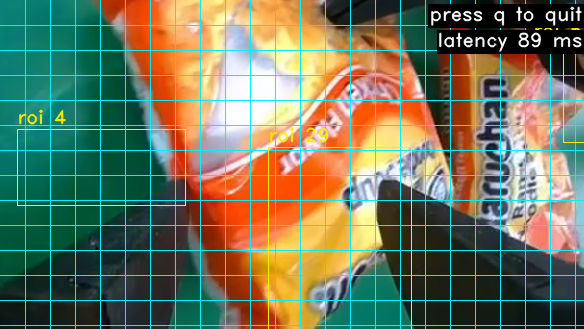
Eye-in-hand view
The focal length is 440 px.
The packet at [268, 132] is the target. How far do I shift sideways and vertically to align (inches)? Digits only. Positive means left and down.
+0.1, -0.5
